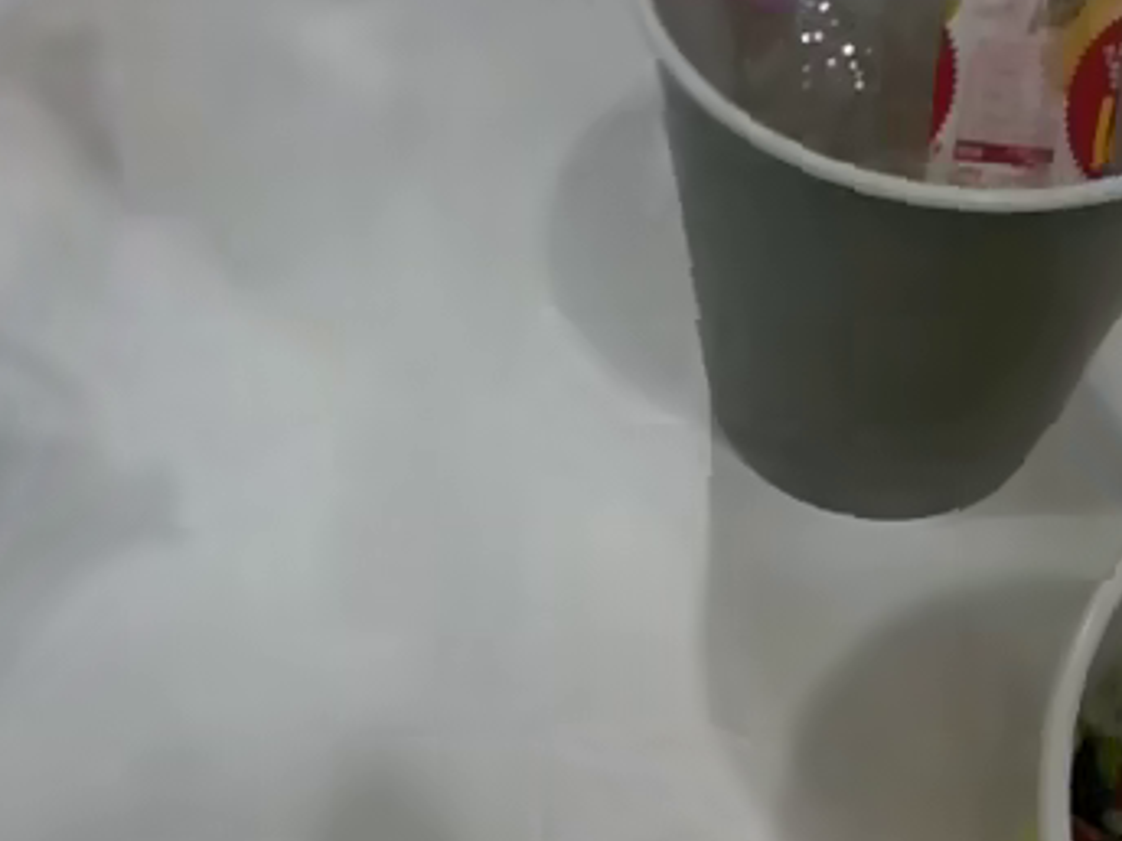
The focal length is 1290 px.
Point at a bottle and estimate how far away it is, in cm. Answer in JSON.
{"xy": [797, 53], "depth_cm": 45.9}
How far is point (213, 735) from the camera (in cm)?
50.4
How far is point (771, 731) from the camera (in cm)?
50.6
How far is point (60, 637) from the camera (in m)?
0.52
